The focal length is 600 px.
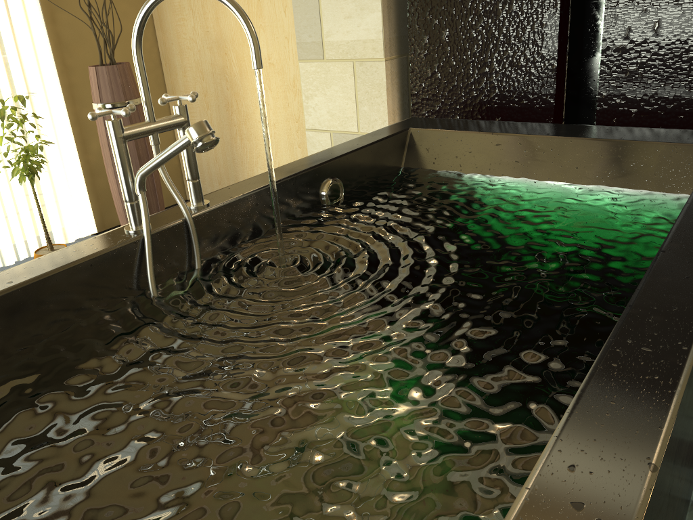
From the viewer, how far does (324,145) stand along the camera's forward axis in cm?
278

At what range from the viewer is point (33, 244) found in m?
3.25

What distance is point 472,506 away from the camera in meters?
0.65

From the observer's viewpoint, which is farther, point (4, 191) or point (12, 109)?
point (4, 191)

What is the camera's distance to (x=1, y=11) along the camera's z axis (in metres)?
2.92

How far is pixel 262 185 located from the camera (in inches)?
58.1

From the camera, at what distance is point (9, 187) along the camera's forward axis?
10.1 ft

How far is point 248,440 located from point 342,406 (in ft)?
0.45

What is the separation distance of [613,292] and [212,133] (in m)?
0.78

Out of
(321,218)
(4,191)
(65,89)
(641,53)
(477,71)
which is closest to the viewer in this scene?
(321,218)

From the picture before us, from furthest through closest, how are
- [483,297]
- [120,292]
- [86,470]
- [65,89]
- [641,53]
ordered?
1. [65,89]
2. [641,53]
3. [120,292]
4. [483,297]
5. [86,470]

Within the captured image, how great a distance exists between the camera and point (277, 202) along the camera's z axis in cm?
125

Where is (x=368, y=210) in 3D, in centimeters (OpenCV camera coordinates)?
(6, -11, 159)

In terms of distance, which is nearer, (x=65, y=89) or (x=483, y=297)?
(x=483, y=297)

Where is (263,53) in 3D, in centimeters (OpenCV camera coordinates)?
(-45, -106, 322)

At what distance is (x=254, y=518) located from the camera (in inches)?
26.0

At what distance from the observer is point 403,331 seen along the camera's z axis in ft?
3.29

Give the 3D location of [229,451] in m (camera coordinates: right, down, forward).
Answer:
(-0.15, 0.25, 0.76)

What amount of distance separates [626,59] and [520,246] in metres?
1.03

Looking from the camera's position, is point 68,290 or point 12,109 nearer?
point 68,290

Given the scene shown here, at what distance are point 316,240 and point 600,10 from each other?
1528 millimetres

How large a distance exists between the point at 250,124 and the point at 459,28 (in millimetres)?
1590

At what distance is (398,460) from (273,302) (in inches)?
19.2
